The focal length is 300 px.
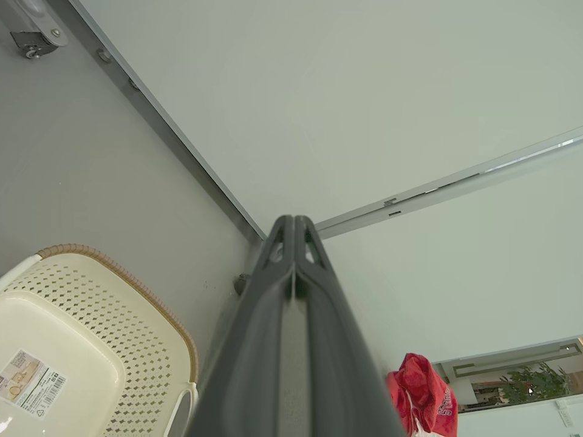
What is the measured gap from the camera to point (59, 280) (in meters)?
0.40

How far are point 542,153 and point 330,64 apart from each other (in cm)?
57.3

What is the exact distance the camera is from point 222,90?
675mm

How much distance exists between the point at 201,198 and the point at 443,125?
664mm

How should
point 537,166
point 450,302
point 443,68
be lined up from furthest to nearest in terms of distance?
1. point 450,302
2. point 537,166
3. point 443,68

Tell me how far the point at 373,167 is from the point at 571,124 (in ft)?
1.50

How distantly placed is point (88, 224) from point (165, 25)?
1.426ft

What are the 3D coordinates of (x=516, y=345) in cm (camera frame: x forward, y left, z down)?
(127.8, -96.5, 54.4)

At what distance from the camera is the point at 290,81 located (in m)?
0.65

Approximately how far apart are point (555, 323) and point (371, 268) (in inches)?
32.76

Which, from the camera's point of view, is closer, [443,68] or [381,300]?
[443,68]

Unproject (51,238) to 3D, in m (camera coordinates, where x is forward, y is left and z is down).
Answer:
(0.472, 0.394, 0.034)

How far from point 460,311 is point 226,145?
3.472ft

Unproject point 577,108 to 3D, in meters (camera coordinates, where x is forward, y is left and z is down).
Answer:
(0.649, -0.647, -0.249)

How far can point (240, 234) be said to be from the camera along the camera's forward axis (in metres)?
0.98

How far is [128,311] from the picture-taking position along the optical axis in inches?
17.64

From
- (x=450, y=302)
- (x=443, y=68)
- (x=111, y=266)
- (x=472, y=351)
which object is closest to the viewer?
(x=111, y=266)

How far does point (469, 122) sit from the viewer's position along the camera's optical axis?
2.270ft

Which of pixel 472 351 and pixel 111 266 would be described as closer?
pixel 111 266

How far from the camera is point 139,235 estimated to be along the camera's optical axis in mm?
628

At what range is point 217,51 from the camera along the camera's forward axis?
62.1cm

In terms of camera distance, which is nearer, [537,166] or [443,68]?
[443,68]

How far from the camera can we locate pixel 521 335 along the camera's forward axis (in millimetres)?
1246
